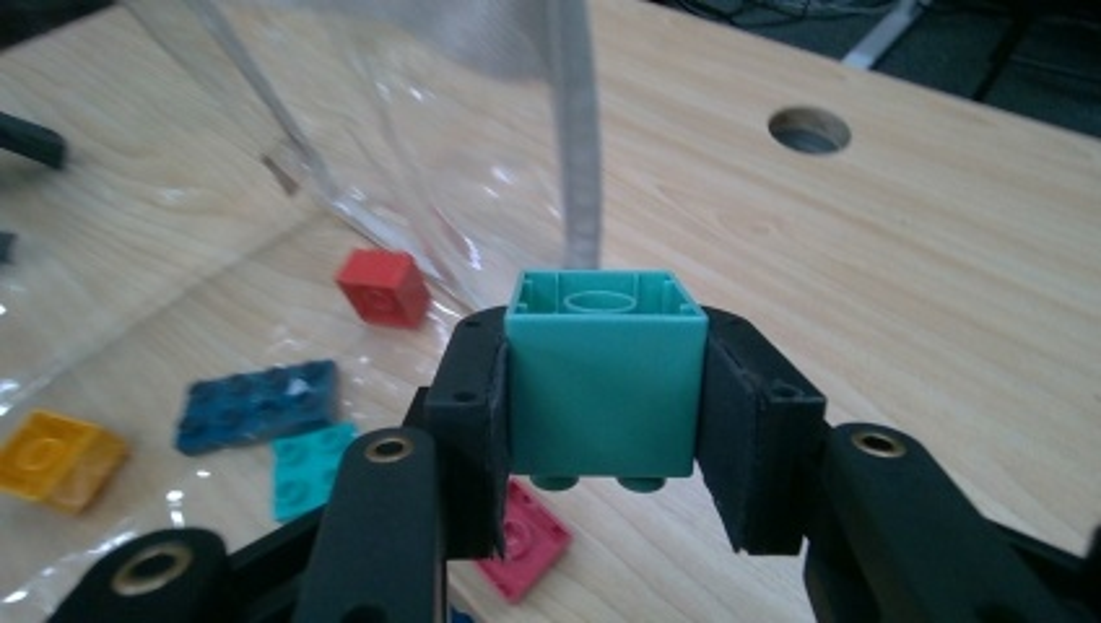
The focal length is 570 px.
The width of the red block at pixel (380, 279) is 1.6 inches.
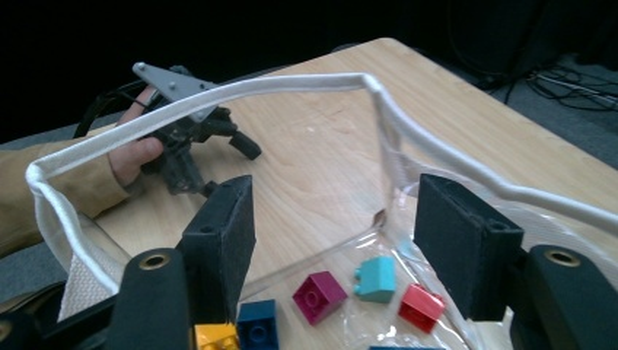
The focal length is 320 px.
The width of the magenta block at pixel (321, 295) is 1.6 inches.
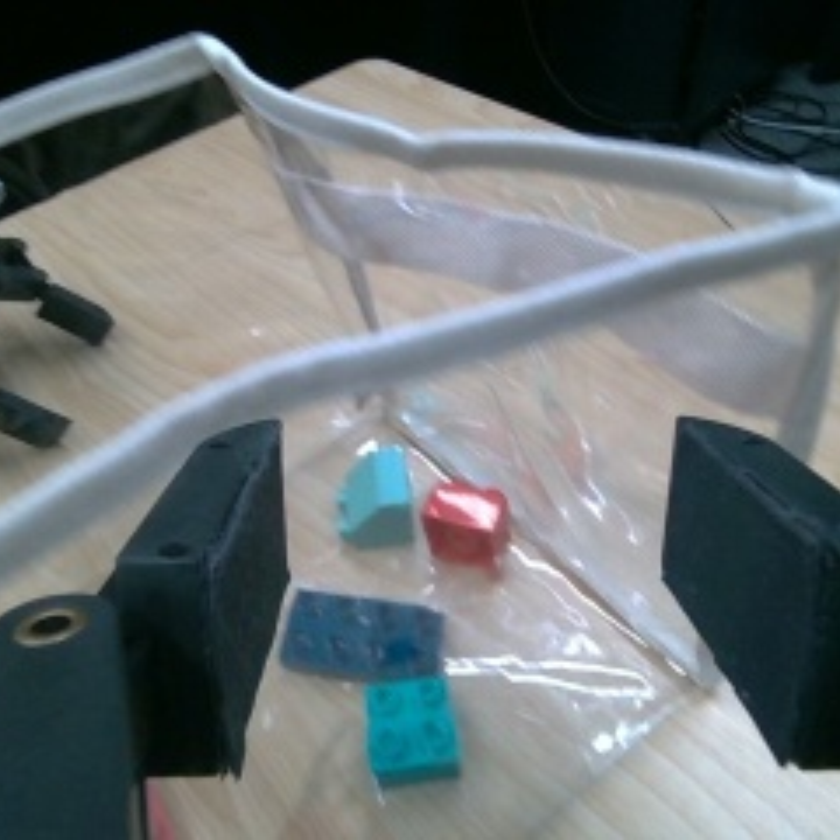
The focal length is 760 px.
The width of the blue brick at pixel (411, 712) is 1.2 inches.
